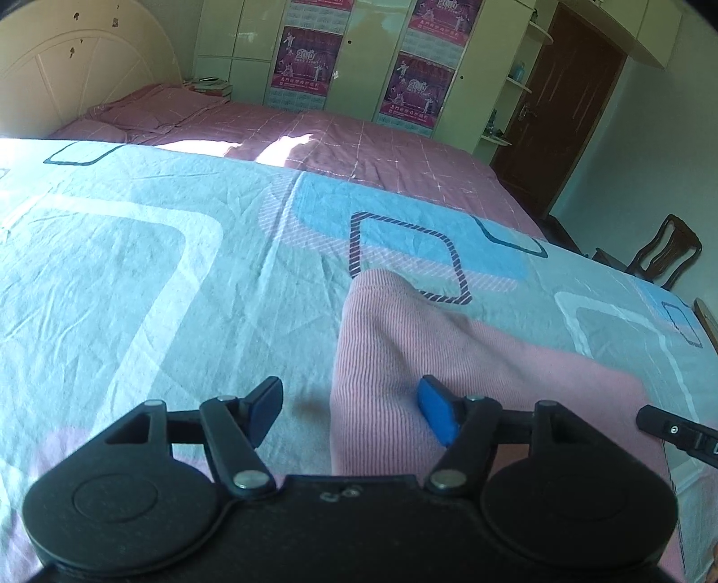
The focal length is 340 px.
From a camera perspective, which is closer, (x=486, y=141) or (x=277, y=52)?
(x=277, y=52)

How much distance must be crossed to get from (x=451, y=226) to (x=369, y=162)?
2.643ft

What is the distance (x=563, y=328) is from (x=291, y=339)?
0.254 metres

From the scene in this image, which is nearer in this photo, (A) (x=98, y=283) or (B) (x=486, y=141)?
(A) (x=98, y=283)

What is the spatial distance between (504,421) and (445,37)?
231.8cm

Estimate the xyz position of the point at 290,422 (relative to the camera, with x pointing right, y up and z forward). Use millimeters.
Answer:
(-30, -59, 158)

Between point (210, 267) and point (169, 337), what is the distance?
2.54 inches

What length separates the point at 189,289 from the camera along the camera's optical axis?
0.199m

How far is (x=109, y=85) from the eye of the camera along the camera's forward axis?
0.968 m

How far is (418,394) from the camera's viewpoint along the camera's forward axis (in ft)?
0.476

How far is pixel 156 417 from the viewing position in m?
0.080

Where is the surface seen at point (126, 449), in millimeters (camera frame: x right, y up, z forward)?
(-52, -34, 59)

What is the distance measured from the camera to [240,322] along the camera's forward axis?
192 mm

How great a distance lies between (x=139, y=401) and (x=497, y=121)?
2.917 metres

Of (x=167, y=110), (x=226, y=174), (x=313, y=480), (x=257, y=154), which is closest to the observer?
(x=313, y=480)

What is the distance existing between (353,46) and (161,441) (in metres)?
2.282

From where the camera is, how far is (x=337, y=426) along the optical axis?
0.139 metres

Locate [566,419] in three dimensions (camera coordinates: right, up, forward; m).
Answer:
(0.064, -0.034, 0.080)

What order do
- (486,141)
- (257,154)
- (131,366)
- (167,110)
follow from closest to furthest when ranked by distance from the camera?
(131,366), (257,154), (167,110), (486,141)

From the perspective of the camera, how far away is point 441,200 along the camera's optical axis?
0.946 metres

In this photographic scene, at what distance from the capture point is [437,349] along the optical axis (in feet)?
0.577

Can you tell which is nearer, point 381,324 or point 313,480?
point 313,480

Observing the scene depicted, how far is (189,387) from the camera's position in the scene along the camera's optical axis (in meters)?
0.155
